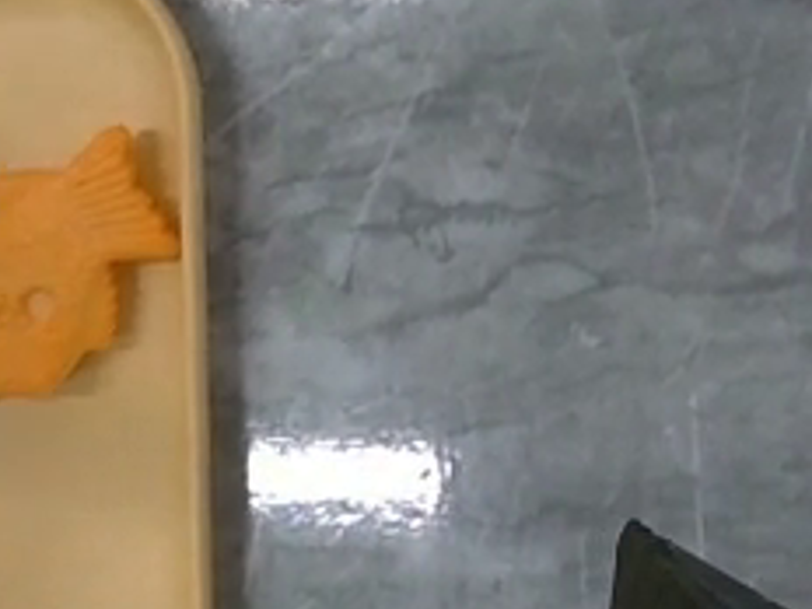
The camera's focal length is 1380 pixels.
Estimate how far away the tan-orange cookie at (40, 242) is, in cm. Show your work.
Physical size ≈ 4.1 cm
Edges: (8, 171), (91, 353)
Size in the image = √((91 − 8)² + (353 − 171)²) = 200 px
Distance = focal length × physical size ÷ size in the image = 1380 × 4.1 ÷ 200 = 28.3 cm
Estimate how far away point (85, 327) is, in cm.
28.6
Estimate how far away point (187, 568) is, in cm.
30.1
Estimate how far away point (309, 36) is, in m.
0.273
